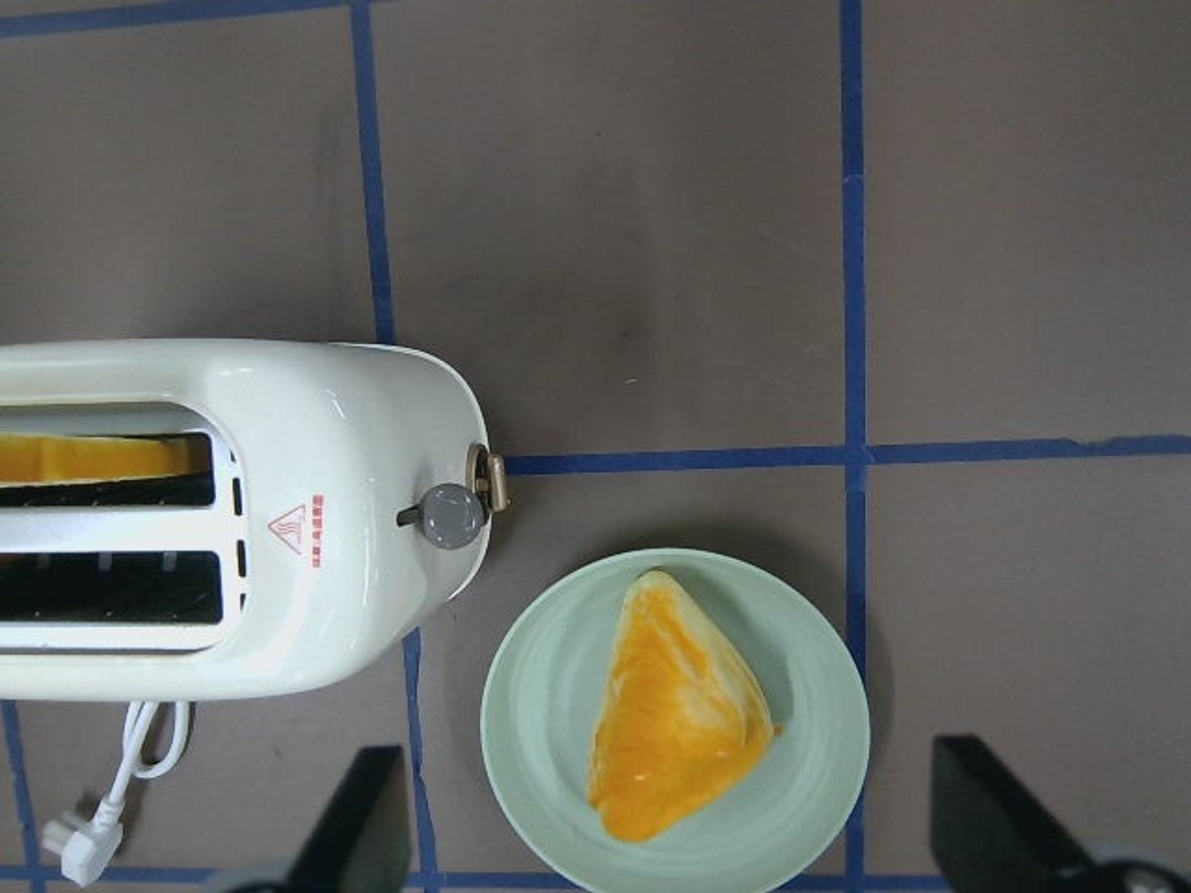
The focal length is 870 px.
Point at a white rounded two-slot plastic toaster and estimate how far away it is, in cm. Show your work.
Pixel: (263, 568)
Endpoints: (253, 341), (253, 694)
Apparent size = 694 - 341 = 353 px
True size ~ 12.4 cm
Distance from the camera = focal length * true size / apparent size = 870 * 12.4 / 353 = 30.6 cm
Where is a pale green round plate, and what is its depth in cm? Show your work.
Pixel: (771, 826)
Endpoints: (482, 720), (868, 720)
Apparent size = 868 - 482 = 386 px
True size ~ 19.7 cm
Distance from the camera = focal length * true size / apparent size = 870 * 19.7 / 386 = 44.4 cm
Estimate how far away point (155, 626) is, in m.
0.308
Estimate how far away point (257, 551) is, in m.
0.296
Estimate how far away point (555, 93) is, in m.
0.425
